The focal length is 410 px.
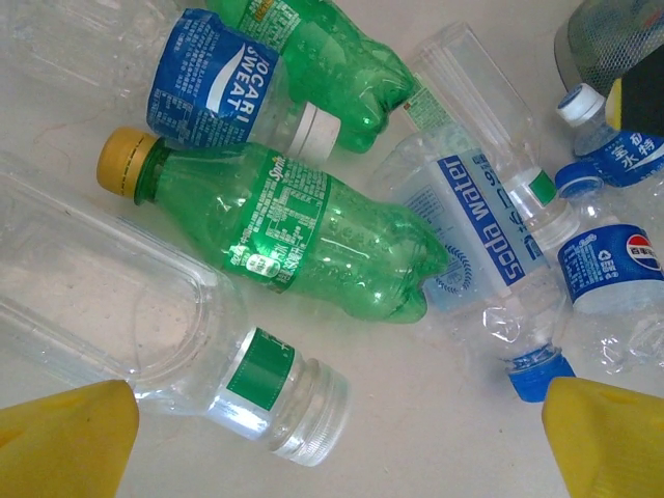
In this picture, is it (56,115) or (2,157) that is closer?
(2,157)

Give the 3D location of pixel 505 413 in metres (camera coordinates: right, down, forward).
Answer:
(0.105, 0.100, 0.245)

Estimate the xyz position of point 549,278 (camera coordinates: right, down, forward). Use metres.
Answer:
(0.117, 0.016, 0.219)

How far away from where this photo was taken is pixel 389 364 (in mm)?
227

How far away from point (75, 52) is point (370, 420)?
0.221 metres

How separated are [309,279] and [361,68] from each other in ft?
0.401

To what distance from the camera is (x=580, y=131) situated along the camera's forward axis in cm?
36.1

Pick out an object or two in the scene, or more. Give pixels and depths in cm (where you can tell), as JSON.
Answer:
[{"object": "yellow cap", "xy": [122, 163], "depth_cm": 16.6}, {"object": "soda water bottle", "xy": [477, 223]}, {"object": "green label", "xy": [259, 379], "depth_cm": 15.1}]

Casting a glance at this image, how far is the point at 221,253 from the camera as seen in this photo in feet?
0.563

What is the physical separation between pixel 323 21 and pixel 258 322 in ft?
0.538

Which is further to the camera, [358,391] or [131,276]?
[358,391]

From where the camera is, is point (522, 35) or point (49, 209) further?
point (522, 35)

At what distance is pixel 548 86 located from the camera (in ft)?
1.310

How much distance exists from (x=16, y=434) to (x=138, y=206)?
0.149 m

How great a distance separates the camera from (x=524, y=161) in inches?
10.43

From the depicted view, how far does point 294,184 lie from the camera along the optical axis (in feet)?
0.564

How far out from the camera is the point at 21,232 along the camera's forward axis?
0.427 ft

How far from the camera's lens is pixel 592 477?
0.255 feet
